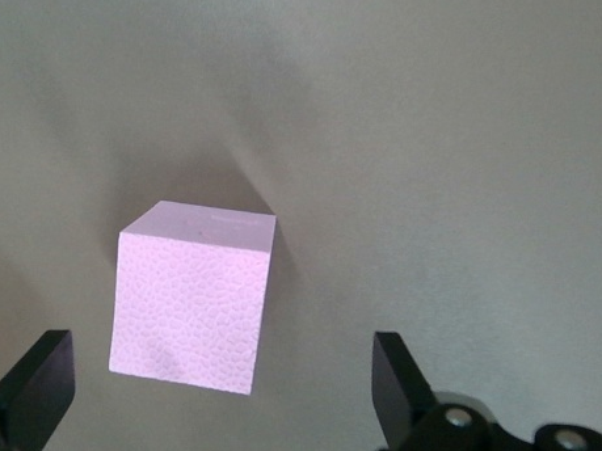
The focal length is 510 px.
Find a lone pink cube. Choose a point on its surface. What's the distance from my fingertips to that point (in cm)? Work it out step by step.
Where the fingertips would meet: at (222, 360), depth ~ 16.4 cm
Lone pink cube: at (188, 298), depth ~ 20.1 cm
Forward = object depth - fingertip depth = 20.1 - 16.4 = 3.7 cm
Right of the fingertips ~ -1.6 cm
Down from the fingertips ~ -1.1 cm
Straight-line distance = sqrt(forward**2 + right**2 + down**2) = sqrt(3.7**2 + (-1.6)**2 + (-1.1)**2) = 4.2 cm
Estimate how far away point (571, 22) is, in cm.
23.6
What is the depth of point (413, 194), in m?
0.25
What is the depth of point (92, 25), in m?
0.25
